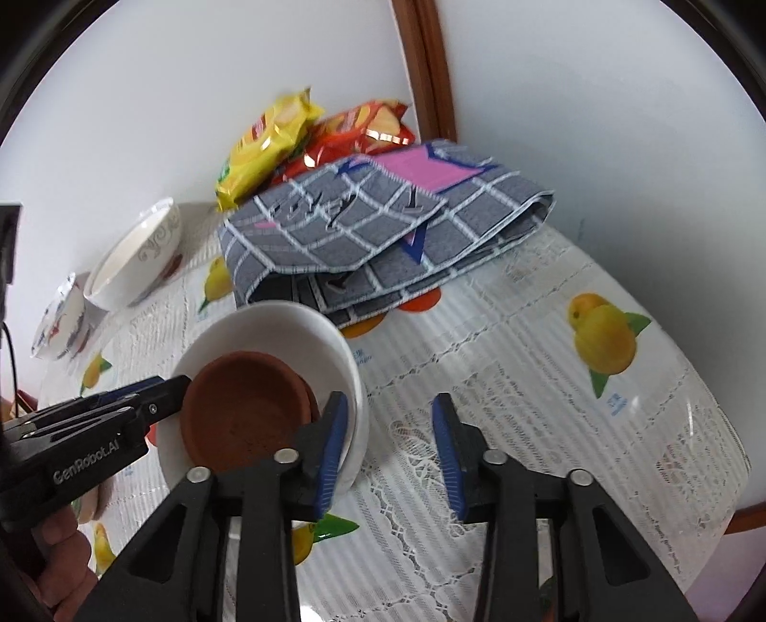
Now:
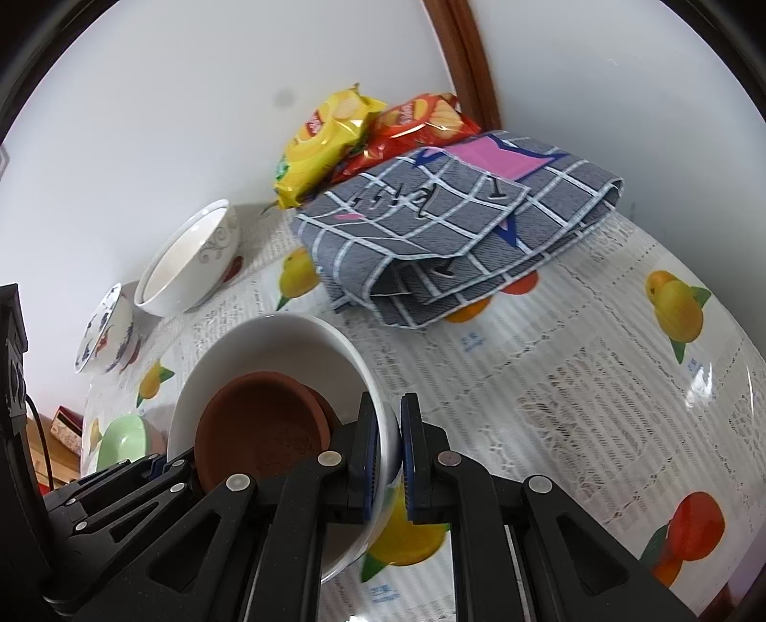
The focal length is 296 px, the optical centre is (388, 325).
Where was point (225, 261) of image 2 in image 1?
[164, 259]
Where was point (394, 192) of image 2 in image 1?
[312, 201]
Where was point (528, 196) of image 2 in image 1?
[445, 209]
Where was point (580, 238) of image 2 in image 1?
[497, 255]
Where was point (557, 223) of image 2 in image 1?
[468, 238]
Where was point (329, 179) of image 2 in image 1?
[268, 183]
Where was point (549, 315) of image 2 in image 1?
[445, 336]
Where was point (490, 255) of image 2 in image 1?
[389, 270]
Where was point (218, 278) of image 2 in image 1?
[156, 275]
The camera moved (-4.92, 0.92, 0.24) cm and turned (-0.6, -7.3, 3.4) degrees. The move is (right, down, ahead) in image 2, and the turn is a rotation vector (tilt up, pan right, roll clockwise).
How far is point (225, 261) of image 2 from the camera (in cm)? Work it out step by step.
Match in image 1: (164, 259)
Lens distortion: too large to triangulate
Depth by eye ≈ 31.7 cm
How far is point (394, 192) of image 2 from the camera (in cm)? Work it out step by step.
Match in image 1: (312, 201)
Lens distortion: too large to triangulate
Depth by eye ≈ 25.0 cm
